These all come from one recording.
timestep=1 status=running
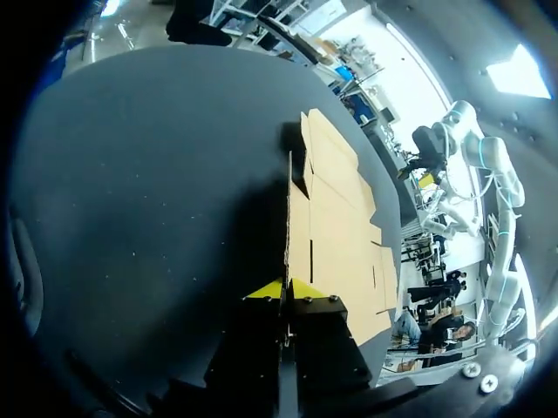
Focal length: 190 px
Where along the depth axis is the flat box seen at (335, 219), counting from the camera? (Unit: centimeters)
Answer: ~25.8 cm
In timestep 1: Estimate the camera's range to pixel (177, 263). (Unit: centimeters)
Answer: ~11.2 cm
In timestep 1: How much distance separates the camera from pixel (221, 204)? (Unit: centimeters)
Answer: ~15.3 cm
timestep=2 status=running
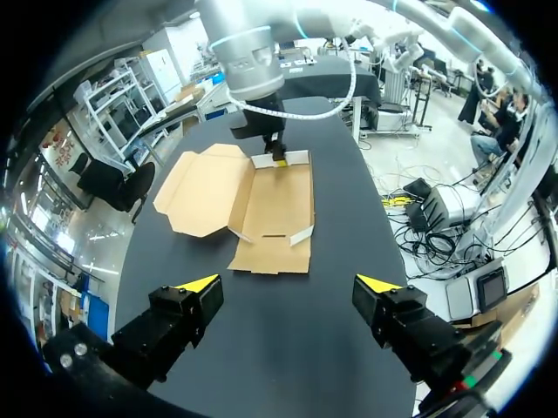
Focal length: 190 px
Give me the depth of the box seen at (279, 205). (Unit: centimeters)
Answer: ~38.2 cm
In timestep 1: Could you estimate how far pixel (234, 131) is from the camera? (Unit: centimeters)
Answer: ~19.2 cm
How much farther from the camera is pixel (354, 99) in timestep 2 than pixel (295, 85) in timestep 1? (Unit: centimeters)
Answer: 76.3 cm
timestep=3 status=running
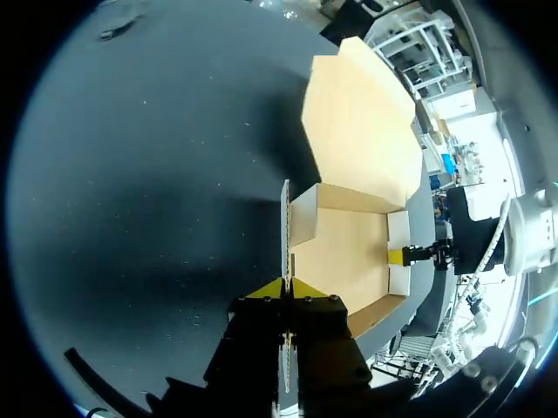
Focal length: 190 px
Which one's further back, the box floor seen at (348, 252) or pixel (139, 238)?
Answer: the box floor seen at (348, 252)
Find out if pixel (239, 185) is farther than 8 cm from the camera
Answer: yes
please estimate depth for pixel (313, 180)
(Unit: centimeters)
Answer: ~19.0 cm
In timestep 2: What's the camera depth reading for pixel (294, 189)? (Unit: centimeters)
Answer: ~39.8 cm
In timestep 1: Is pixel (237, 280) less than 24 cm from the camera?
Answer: yes
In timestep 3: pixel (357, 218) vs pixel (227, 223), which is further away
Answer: pixel (357, 218)
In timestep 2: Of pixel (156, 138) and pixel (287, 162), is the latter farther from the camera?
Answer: no
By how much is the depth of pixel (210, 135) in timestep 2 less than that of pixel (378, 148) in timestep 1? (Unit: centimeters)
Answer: 39.1 cm
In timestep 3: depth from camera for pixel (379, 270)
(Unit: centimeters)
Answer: ~24.6 cm
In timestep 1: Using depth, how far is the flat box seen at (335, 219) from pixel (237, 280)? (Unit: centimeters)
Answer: ~16.9 cm
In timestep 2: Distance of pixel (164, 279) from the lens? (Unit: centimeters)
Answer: ~33.2 cm
